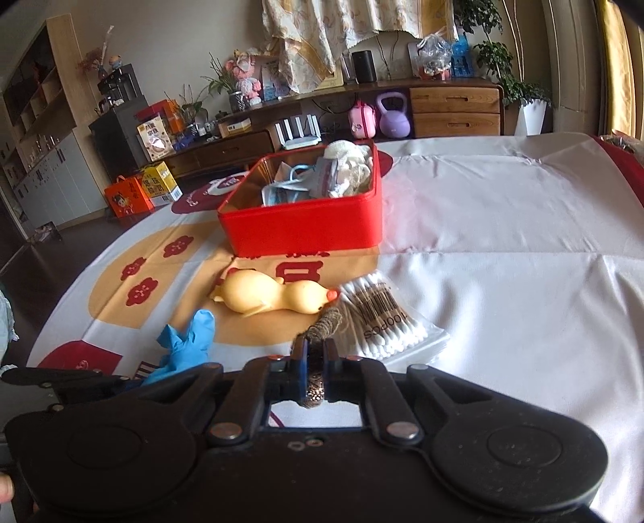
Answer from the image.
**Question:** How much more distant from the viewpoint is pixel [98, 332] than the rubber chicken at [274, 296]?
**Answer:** 5.3 centimetres.

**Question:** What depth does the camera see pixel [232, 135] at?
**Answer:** 166.8 centimetres.

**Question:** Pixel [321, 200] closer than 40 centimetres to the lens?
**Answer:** Yes.

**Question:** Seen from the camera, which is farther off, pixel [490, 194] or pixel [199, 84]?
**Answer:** Pixel [199, 84].

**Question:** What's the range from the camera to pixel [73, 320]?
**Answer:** 34.9 centimetres.

